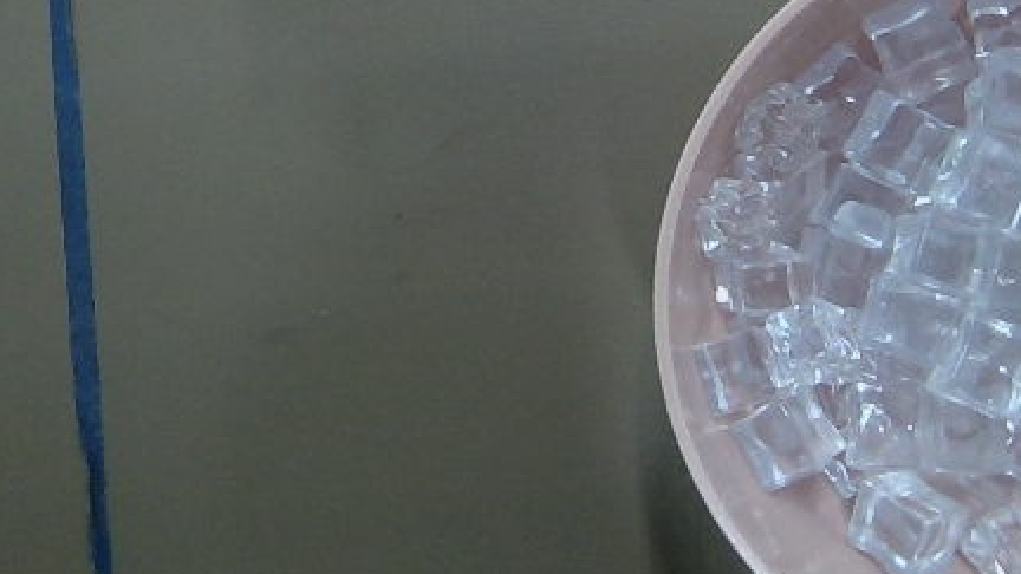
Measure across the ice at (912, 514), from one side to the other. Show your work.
Real size ~ 2.7 cm
Edges: (879, 563), (931, 487)
Apparent size = sqrt((931 - 879)**2 + (563 - 487)**2) = 92 px
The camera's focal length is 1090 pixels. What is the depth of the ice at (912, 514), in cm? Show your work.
Depth = focal length * real size / apparent size = 1090 * 2.7 / 92 = 32.0 cm
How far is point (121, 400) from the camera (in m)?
0.39
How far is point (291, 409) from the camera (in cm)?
38.1
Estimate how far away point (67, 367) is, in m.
0.39
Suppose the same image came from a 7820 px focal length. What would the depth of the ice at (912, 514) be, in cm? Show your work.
Depth = focal length * real size / apparent size = 7820 * 2.7 / 92 = 229.5 cm
